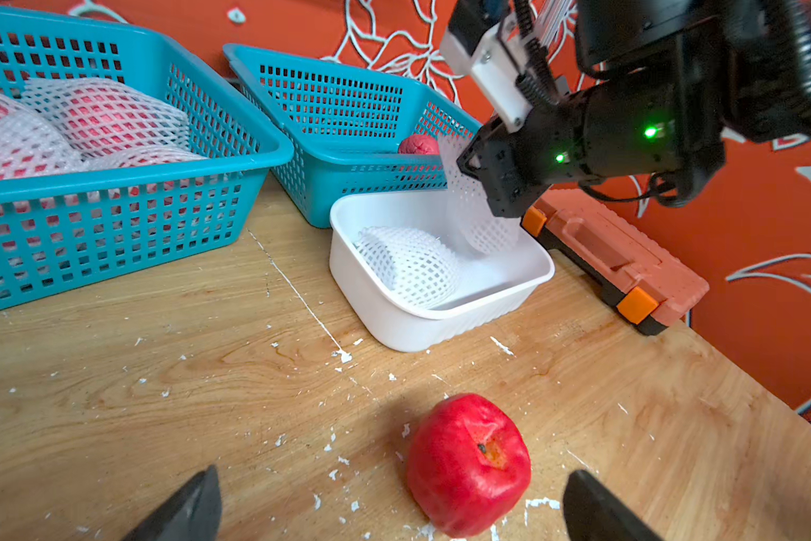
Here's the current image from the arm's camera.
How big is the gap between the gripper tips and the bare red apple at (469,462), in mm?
119 millimeters
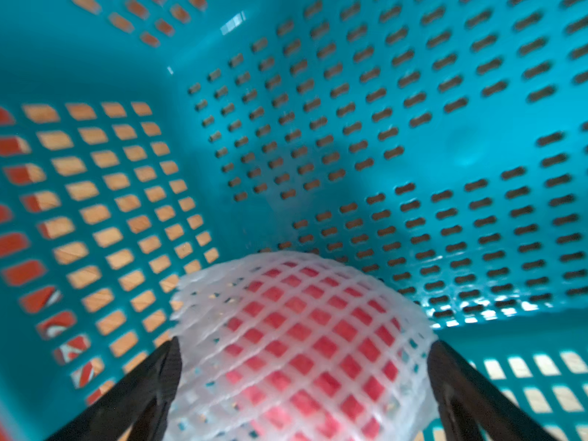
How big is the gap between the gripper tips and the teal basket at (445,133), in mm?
109 millimeters
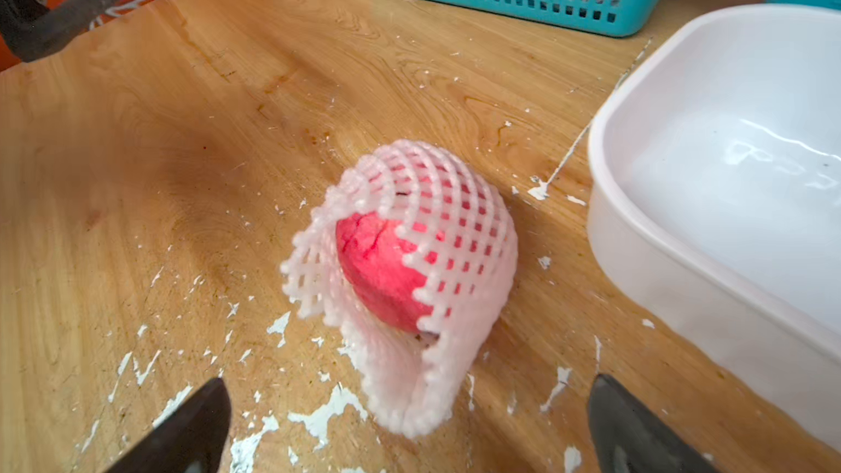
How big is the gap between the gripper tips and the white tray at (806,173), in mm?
241 millimeters
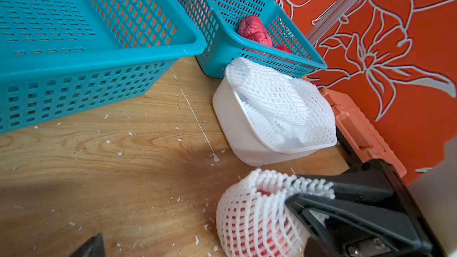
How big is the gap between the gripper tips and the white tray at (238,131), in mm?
206 millimeters
